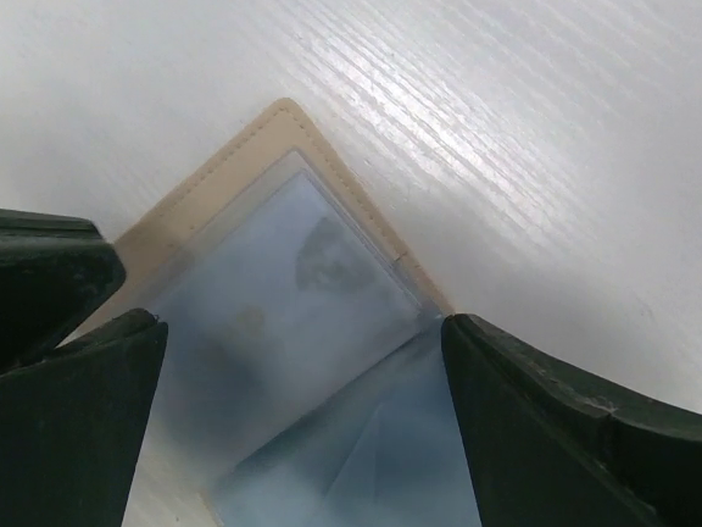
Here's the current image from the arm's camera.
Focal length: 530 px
Of the spot at column 287, row 282 and the spot at column 66, row 392, the more remote from the camera is the spot at column 287, row 282.
Measured in 3D, the distance from the spot at column 66, row 392 to the spot at column 287, row 282 is 8.4 cm.
From the viewpoint of this photo, the spot at column 666, row 25 is 14.3 cm away.
Of the spot at column 529, row 510 and the spot at column 307, row 526, the shallower in depth is the spot at column 529, row 510.
Given the spot at column 451, row 223 and the spot at column 591, row 447, the farther one from the lens is the spot at column 451, row 223.
The 3D distance between the spot at column 307, row 526 and the spot at column 529, row 510 comes to 9.3 cm.
